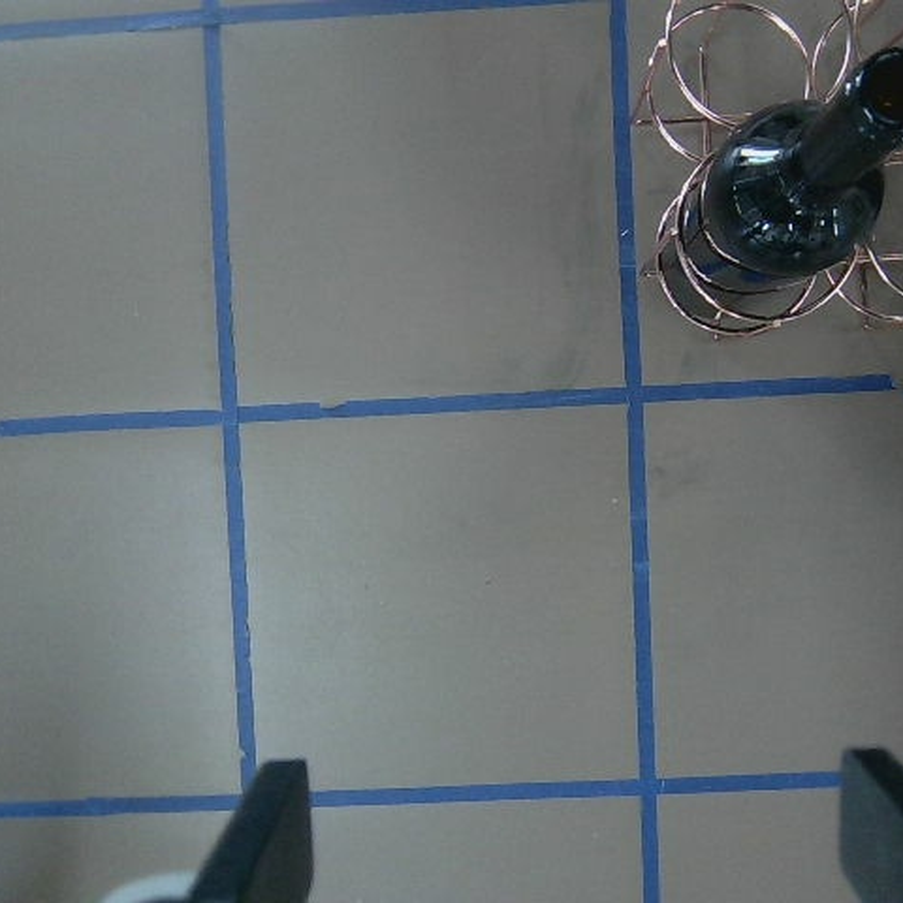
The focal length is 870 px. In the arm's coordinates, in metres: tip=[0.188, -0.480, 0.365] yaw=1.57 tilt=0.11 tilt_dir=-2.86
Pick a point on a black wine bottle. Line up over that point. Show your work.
Black wine bottle: pixel (794, 183)
Going straight down, the gripper lands at: (546, 556)
Error right in the image: about 0.097 m
Error up in the image: about 0.163 m
Image right, in the arm's axes = (cos(yaw), sin(yaw)) = (cos(1.57), sin(1.57)) = (0.001, 1.000)
Image up, in the arm's axes = (-sin(yaw), cos(yaw)) = (-1.000, 0.001)
Move = error right * image right + error up * image up = 0.097 * (0.001, 1.000) + 0.163 * (-1.000, 0.001) = (-0.163, 0.097) m
Goal = tip + move = (0.188, -0.480) + (-0.163, 0.097) = (0.025, -0.383) m
Length of the move = sqrt((-0.163)^2 + 0.097^2) = 0.190 m
Already lined up (within 0.02 m)? 0.190 >= 0.02, so no
